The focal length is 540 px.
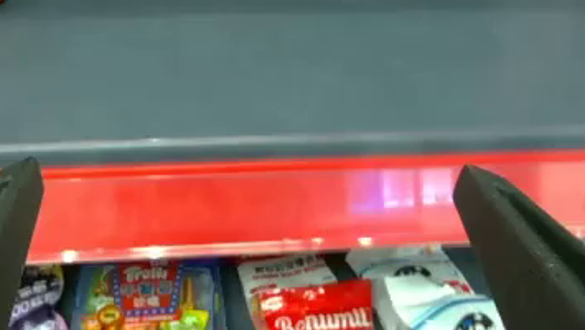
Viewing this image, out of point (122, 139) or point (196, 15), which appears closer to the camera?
point (122, 139)

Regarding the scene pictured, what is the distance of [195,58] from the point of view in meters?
0.270

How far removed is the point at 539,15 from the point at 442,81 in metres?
0.108

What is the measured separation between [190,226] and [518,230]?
135 mm

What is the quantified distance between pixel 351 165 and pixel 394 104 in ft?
0.149

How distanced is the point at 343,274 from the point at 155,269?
21.7 centimetres

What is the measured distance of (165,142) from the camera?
21.5 centimetres

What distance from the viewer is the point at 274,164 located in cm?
21.9

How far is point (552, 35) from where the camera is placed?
0.321 m

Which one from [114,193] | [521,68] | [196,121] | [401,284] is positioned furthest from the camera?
[401,284]

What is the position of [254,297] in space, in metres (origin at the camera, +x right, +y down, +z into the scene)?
(-0.042, 0.145, 0.587)

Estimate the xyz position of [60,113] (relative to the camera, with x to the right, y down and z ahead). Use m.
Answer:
(-0.100, -0.023, 0.226)

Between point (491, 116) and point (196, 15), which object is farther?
point (196, 15)

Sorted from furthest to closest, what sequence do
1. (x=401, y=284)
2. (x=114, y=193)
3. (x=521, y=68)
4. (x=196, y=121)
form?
(x=401, y=284) → (x=521, y=68) → (x=196, y=121) → (x=114, y=193)

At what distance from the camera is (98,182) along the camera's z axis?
0.668 feet

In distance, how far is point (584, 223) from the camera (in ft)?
0.827

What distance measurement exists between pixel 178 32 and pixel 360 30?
0.098 m

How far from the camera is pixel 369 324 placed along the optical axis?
569 millimetres

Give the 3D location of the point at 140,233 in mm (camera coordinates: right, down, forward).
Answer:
(-62, 28, 214)

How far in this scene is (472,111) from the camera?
0.833 feet

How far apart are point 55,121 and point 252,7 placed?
14.5 centimetres

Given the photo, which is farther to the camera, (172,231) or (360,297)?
(360,297)

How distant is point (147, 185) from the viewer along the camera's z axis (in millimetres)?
207
